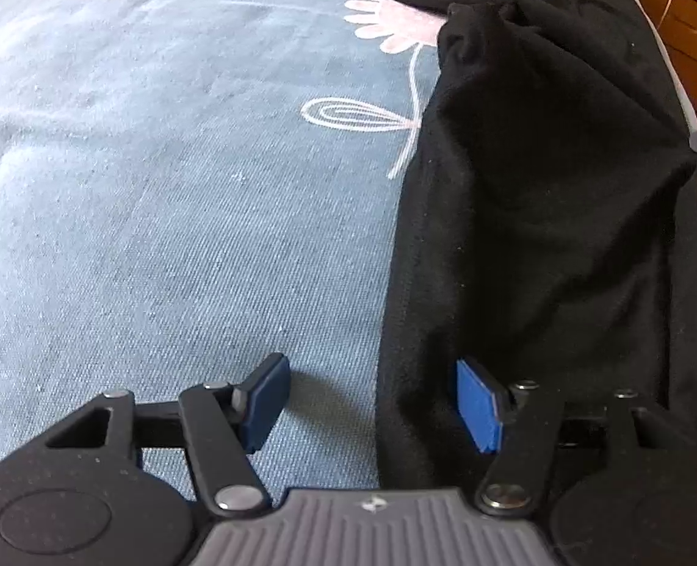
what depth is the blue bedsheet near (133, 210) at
18.6 cm.
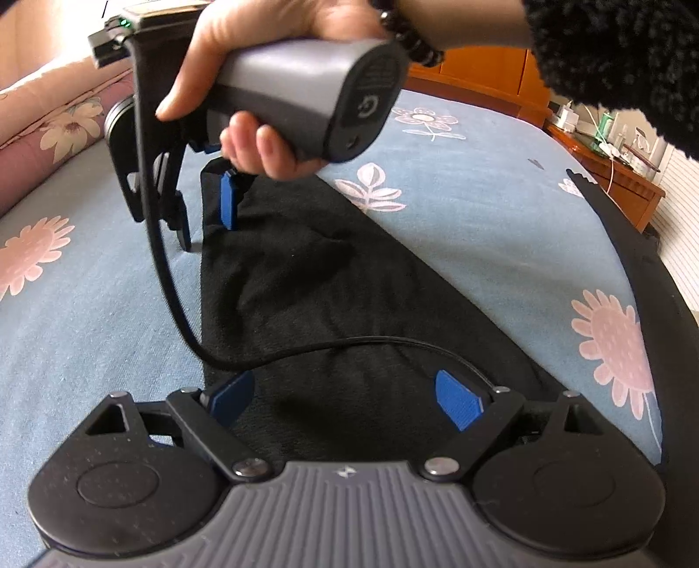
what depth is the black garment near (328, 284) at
21.7 cm.
